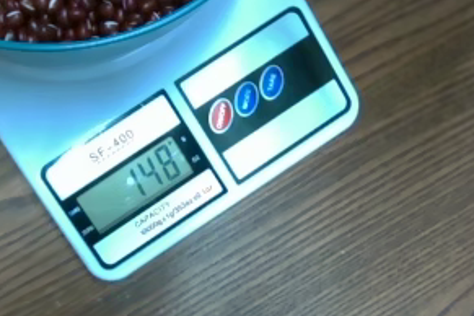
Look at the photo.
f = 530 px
If someone blew on the display from the side facing away from the middle of the photo, which way would it drift in the image, left or right?
=> right
To slide the display away from the centre of the photo, which side of it should I push, right or left?
=> right
Splitting the image down the middle and listing items per half, on which half's list, left or right, does the scale at <150, 134> appear?
=> left
